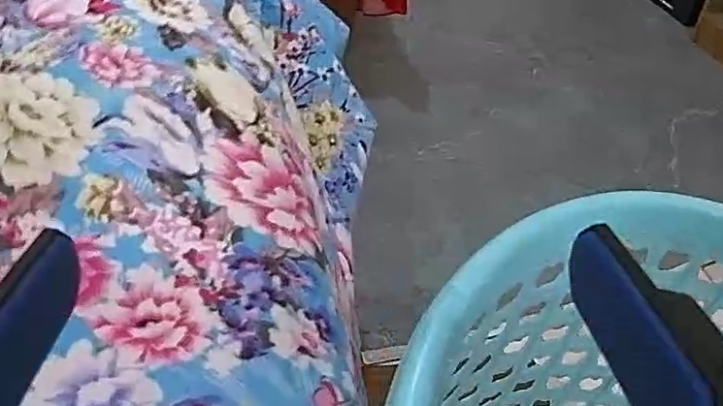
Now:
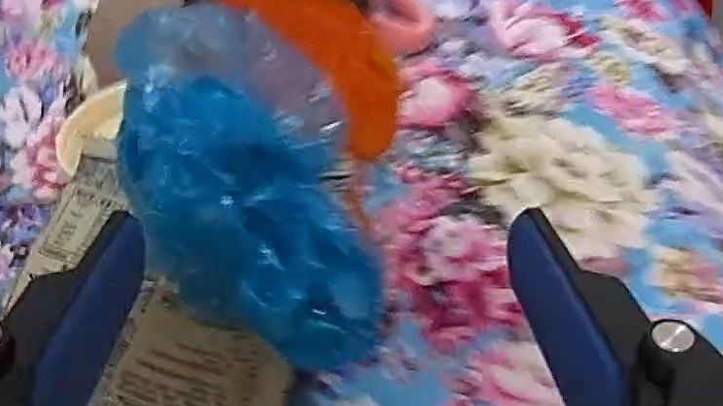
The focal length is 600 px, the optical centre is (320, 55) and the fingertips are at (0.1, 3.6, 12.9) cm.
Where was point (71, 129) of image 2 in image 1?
out of view
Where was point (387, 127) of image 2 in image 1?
out of view
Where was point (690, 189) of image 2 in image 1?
[138, 127]
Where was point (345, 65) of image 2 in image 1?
out of view
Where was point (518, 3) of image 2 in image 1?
out of view
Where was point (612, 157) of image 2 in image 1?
[73, 101]
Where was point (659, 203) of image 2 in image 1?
[100, 138]
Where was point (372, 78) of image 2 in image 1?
out of view
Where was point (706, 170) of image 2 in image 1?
[166, 111]
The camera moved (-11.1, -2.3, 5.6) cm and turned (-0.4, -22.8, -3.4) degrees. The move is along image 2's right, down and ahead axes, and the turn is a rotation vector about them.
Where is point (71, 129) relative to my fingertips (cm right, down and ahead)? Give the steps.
Same point in image 1: out of view, so can't triangulate
Estimated depth ≈ 22.6 cm
Right of the camera ≈ -10.1 cm
Down from the camera ≈ 3.0 cm
Offset = (right, down, depth) − fingertips = (-10.1, 3.0, 22.6) − (0.1, 3.6, 12.9) = (-10.2, -0.6, 9.7) cm
Between the fingers? no
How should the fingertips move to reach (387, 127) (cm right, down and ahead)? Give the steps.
Same point in image 1: out of view, so can't triangulate
Estimated depth ≈ 21.5 cm
Right of the camera = (x − centre x) × depth ÷ focal length = (387 − 320) × 21.5 ÷ 600 = 2.4 cm
Down from the camera = (y − centre y) × depth ÷ focal length = (127 − 55) × 21.5 ÷ 600 = 2.6 cm
Offset = (right, down, depth) − fingertips = (2.4, 2.6, 21.5) − (0.1, 3.6, 12.9) = (2.3, -1.0, 8.6) cm
Between the fingers? no
